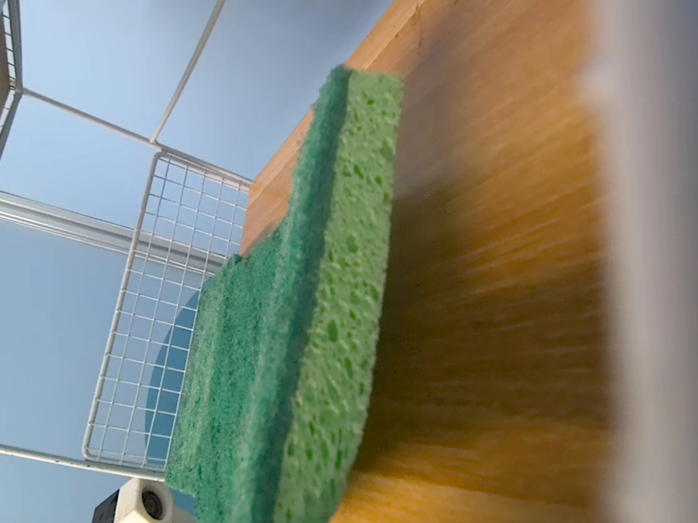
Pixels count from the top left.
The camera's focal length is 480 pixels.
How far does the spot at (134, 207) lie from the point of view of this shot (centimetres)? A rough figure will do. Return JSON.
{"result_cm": 73}
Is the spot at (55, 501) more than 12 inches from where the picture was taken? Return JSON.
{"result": true}
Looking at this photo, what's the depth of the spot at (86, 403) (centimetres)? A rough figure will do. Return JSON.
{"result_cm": 72}
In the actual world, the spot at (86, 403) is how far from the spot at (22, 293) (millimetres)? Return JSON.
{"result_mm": 197}
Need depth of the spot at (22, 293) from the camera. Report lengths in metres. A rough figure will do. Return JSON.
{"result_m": 0.70}
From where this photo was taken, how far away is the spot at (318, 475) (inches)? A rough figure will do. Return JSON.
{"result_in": 3}
